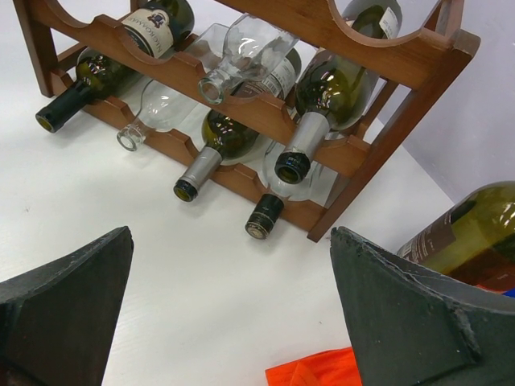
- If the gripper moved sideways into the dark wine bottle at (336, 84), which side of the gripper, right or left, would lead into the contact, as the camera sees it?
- Right.
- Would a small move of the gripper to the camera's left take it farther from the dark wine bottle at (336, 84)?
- Yes.
